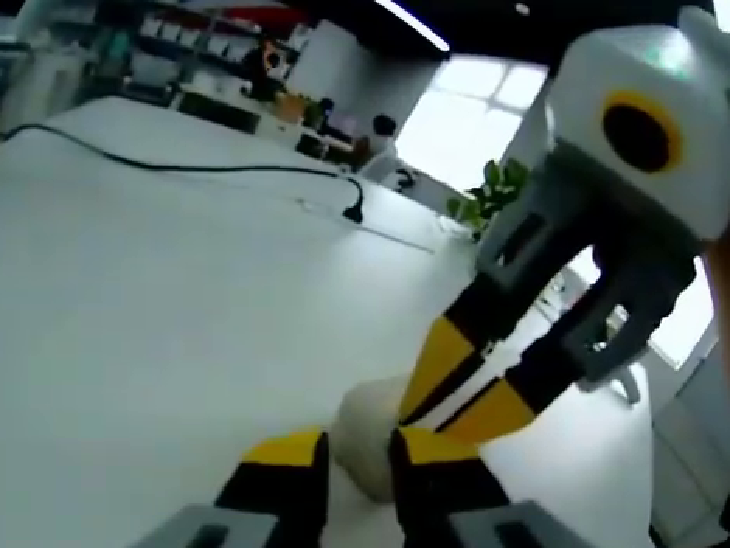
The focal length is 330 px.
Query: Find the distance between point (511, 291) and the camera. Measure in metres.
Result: 0.115
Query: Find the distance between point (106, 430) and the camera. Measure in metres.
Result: 0.081
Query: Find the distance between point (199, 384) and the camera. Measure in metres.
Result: 0.128
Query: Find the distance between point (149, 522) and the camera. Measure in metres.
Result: 0.063
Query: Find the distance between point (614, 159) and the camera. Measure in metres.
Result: 0.074
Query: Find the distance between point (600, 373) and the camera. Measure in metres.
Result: 0.088
